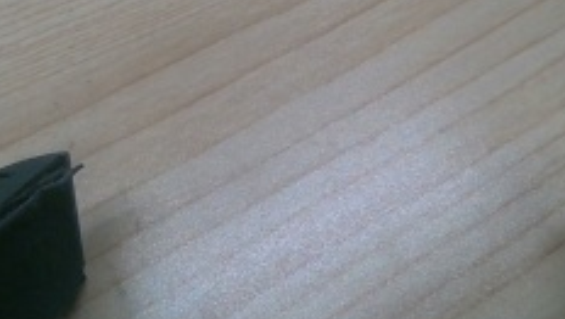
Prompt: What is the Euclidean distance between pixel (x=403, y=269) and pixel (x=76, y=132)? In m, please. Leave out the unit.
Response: 0.072

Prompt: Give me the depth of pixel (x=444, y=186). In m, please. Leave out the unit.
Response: 0.106

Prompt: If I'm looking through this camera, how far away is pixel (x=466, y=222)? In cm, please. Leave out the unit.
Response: 10.3

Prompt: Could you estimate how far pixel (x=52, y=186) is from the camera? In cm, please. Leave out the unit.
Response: 7.5

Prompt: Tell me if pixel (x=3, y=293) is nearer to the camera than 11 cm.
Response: yep

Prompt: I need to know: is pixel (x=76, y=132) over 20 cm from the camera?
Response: nope

